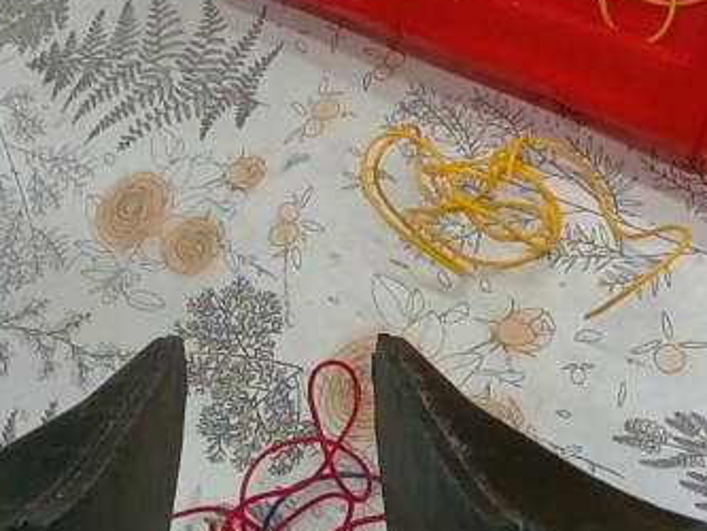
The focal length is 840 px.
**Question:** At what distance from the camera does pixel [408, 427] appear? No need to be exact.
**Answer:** 107 millimeters.

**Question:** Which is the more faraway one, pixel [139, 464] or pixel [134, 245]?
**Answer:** Pixel [134, 245].

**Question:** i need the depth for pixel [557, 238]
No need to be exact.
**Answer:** 302 millimeters.

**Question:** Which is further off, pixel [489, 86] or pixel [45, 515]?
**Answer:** Pixel [489, 86].

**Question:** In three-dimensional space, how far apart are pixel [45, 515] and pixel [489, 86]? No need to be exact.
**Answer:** 297 millimeters.

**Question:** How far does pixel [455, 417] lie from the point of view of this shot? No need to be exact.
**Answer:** 103 millimeters.

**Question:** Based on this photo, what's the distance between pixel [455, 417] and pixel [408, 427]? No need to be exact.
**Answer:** 7 millimeters.

